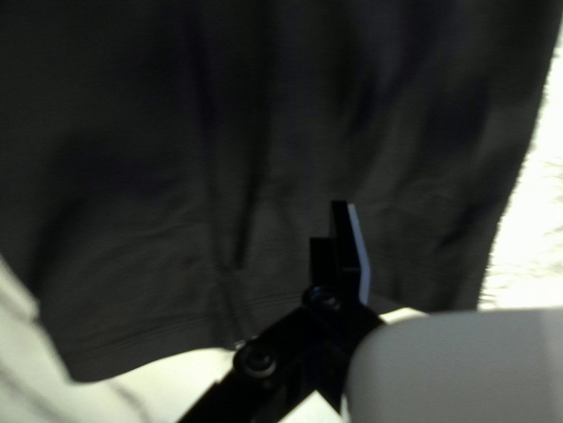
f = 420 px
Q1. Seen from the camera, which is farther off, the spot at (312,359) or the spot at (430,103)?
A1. spot at (430,103)

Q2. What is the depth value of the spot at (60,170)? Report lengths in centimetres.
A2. 16.9

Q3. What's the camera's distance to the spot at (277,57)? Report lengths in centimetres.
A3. 15.6

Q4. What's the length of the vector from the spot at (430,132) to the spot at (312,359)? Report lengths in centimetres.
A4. 11.8

